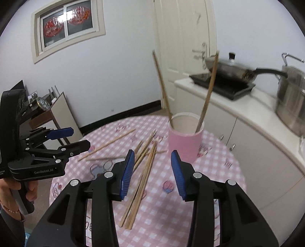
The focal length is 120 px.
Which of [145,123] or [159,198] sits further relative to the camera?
[145,123]

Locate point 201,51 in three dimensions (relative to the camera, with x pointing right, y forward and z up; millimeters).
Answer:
(445, 846, 651)

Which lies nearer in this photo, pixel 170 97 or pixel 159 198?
pixel 159 198

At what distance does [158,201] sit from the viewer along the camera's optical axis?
217 millimetres

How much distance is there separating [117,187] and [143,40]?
1.73 meters

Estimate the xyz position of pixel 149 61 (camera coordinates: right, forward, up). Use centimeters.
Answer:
(-3.5, 152.3, 90.2)

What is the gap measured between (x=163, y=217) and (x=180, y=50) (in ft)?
4.48

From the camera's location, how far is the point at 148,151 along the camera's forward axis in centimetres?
33.7

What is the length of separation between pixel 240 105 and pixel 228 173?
28.6cm

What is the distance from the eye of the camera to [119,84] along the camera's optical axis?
1531mm

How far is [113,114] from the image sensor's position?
5.622ft

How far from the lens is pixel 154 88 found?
1.80m

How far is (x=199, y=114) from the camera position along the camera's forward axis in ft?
1.76

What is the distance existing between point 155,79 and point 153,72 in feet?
0.40

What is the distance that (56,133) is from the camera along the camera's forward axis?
0.556 feet

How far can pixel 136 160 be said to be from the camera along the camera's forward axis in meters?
0.31

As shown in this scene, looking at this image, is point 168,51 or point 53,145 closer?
point 53,145
